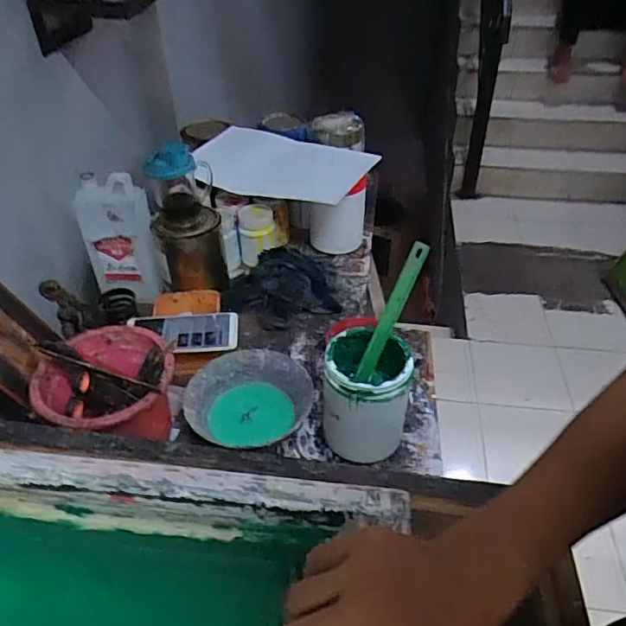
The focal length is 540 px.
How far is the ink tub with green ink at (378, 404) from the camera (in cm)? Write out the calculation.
Edge pixels: (370, 327), (365, 463)
Real size ≈ 16.3 cm
Size in the image = sqrt((370 - 365)^2 + (463 - 327)^2) = 136 px
Depth = focal length * real size / size in the image = 540 * 16.3 / 136 = 64.7 cm
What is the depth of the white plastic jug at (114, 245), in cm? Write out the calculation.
Edge pixels: (112, 173), (148, 304)
Real size ≈ 21.8 cm
Size in the image = sqrt((148 - 112)^2 + (304 - 173)^2) = 136 px
Depth = focal length * real size / size in the image = 540 * 21.8 / 136 = 86.6 cm
